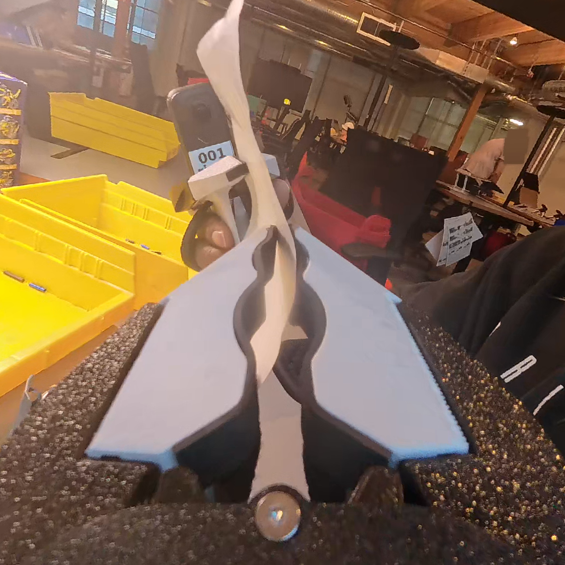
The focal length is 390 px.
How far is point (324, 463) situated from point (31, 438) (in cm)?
5.2

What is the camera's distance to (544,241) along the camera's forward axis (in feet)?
1.285

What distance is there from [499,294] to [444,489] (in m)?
0.396

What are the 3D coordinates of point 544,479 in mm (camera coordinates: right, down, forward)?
(41, 30, 60)

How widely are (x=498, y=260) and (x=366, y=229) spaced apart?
82.3cm

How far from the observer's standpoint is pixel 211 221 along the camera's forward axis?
0.274 metres

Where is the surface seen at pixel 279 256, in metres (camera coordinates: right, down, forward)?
(-0.001, -0.010, 0.143)

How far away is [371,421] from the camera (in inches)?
2.73

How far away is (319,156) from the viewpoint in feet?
13.196

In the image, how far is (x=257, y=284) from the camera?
104 millimetres

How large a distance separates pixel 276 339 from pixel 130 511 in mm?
100

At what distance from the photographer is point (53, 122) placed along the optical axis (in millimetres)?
952

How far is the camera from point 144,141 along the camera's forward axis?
0.983 meters

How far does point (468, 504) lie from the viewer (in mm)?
58

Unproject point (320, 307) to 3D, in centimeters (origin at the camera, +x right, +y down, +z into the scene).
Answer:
(1.0, 0.6, 9.7)

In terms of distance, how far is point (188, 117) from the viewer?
1.055 feet
